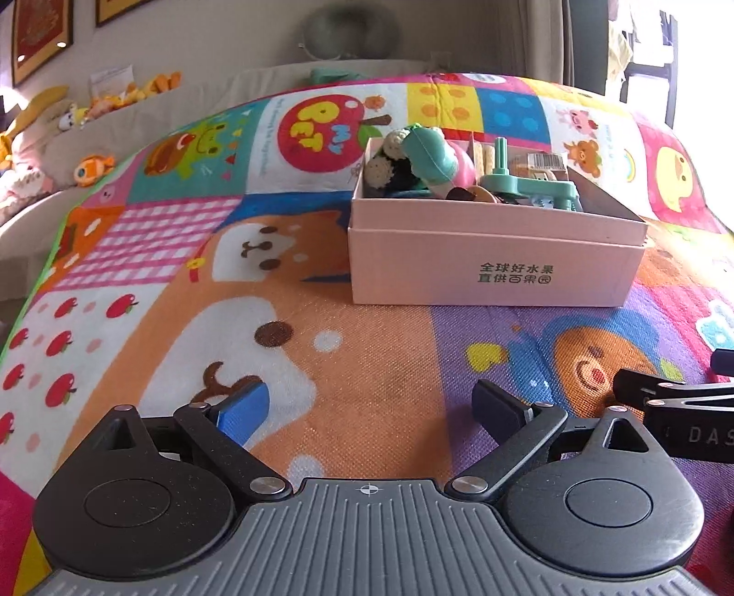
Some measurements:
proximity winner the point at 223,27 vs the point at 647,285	The point at 647,285.
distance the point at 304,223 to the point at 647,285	13 in.
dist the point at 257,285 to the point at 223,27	54 in.
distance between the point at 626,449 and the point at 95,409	10 in.
